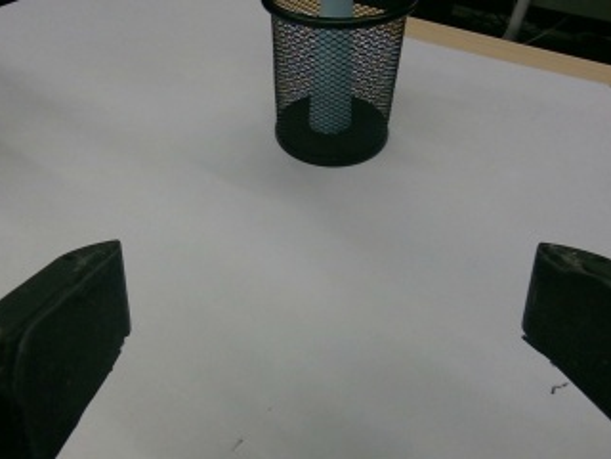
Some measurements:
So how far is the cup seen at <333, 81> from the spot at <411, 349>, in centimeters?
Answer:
15.0 centimeters
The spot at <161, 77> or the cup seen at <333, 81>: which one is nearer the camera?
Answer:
the cup seen at <333, 81>
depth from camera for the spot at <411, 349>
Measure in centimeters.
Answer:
19.9 centimeters
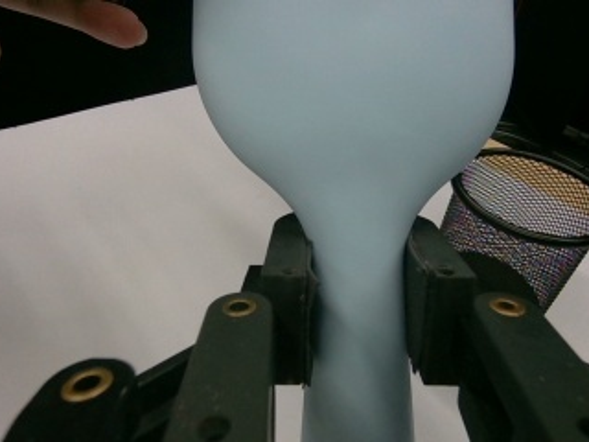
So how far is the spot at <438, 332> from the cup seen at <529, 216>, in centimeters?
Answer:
22.3 centimeters
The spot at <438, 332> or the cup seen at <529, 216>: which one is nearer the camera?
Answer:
the spot at <438, 332>
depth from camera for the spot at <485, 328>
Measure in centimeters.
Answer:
6.4 centimeters
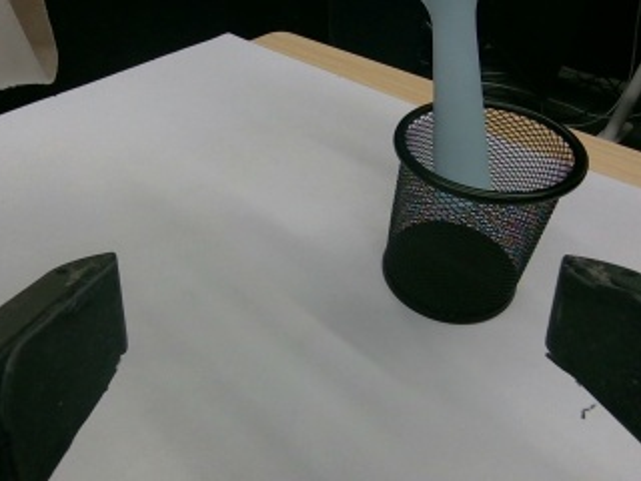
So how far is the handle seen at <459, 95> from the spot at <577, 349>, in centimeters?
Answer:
18.3 centimeters
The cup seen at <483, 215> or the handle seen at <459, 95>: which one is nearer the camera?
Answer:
the cup
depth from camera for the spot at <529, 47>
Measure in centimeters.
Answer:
153.0 centimeters
